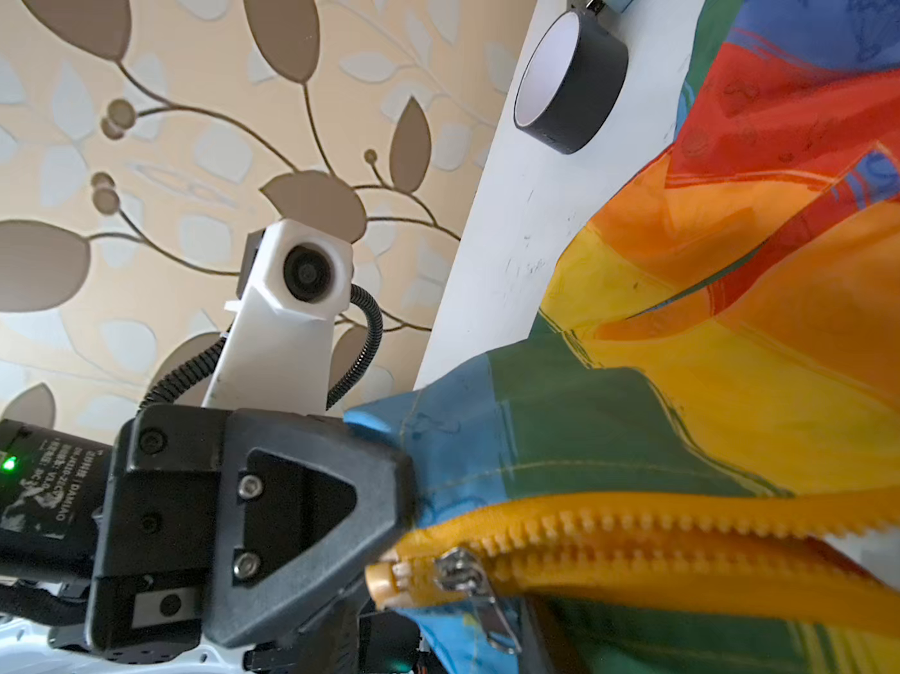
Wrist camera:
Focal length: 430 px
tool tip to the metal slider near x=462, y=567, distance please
about 0.014 m
